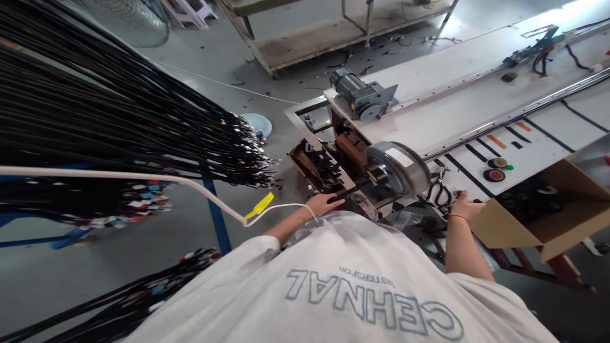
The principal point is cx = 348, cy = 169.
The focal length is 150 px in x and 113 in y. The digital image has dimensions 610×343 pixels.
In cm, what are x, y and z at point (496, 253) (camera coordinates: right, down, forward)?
(98.9, 74.1, 100.6)

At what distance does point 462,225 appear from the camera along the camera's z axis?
1.354 ft

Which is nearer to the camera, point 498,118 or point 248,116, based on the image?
point 498,118

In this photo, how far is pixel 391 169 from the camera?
37.1 centimetres

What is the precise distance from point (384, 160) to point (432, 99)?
487mm

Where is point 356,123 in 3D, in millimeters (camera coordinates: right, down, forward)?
(33, -238, 592)

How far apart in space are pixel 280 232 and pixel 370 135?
0.501 metres

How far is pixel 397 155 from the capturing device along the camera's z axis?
0.347 meters

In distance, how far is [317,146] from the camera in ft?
1.920

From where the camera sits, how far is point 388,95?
0.541 meters

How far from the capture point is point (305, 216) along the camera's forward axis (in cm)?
40.2

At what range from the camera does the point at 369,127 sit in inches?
23.29

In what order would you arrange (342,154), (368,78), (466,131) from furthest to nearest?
(342,154) > (368,78) > (466,131)

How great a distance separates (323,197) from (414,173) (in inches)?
10.87

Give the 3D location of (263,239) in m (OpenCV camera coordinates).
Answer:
(-0.185, 0.199, 0.326)

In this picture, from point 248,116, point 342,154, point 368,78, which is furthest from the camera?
point 248,116

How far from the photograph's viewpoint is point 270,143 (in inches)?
62.72

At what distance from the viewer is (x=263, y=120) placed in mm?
1607

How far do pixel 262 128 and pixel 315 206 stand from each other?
158.7cm

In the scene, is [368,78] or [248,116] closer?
[368,78]

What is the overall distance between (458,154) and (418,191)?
33.9 cm

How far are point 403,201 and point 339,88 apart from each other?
57.9 centimetres
